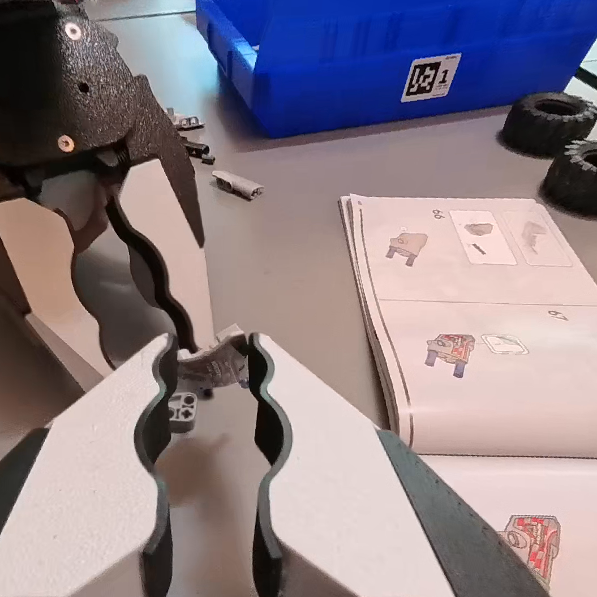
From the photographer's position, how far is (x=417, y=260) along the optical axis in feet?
0.959

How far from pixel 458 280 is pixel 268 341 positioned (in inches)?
7.20

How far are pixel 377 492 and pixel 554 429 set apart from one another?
15.1 cm

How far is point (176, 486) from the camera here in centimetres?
17.0

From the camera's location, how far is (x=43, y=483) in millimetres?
69

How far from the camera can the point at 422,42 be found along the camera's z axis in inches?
15.37

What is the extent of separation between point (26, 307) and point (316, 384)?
11.7 cm

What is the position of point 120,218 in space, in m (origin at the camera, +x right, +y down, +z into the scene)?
(-0.073, -0.031, 0.184)

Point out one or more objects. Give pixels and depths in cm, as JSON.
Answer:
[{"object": "assembly", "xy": [210, 368], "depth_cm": 13.9}, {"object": "flat plate", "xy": [184, 409], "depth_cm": 18.7}, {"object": "open instruction booklet", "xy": [493, 335], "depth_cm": 24.0}]

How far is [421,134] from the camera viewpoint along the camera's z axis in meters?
0.418

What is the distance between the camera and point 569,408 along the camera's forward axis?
20.5cm

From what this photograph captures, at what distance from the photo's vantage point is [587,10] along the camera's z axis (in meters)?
0.425

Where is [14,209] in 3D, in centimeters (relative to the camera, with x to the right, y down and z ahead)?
(-10.5, -3.2, 16.0)

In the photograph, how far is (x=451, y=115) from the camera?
44.7 centimetres
